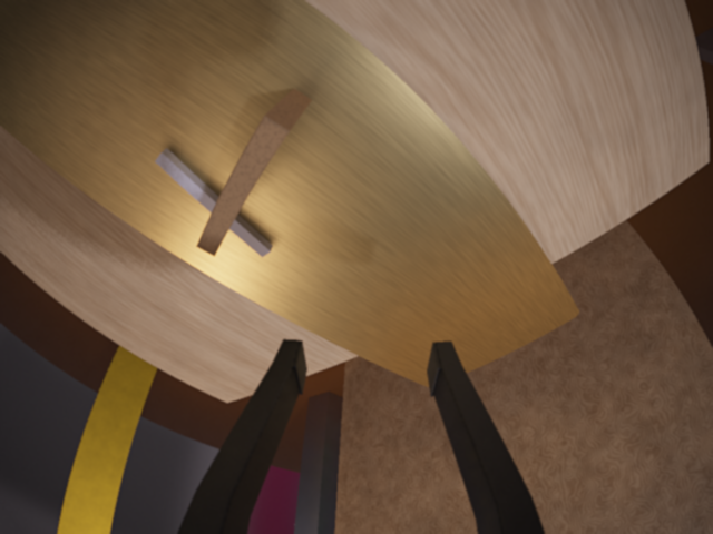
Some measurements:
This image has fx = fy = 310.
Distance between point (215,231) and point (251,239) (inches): 2.7 in
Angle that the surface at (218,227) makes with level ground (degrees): 0°
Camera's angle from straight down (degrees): 44°
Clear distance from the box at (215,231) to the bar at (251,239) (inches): 0.3 in
